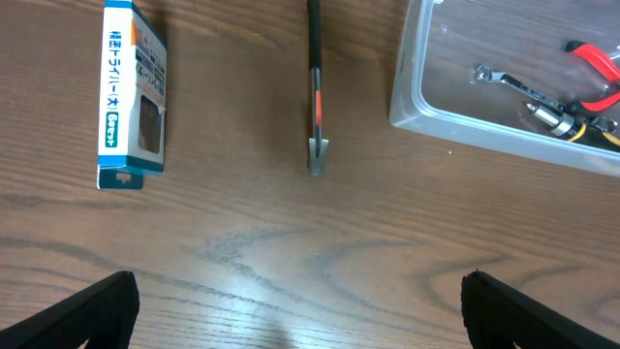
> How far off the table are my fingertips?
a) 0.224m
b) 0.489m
a) 0.224m
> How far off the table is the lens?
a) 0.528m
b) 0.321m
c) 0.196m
b) 0.321m
